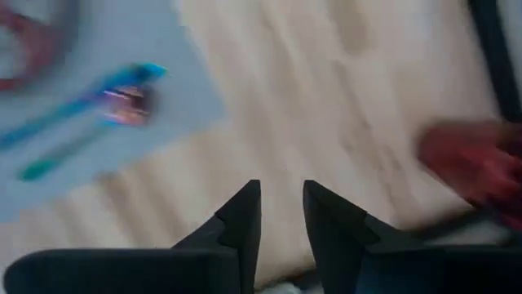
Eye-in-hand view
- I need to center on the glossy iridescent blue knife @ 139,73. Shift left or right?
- Left.
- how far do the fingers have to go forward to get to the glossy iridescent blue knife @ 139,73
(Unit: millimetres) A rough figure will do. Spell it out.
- One hundred ninety-five millimetres.
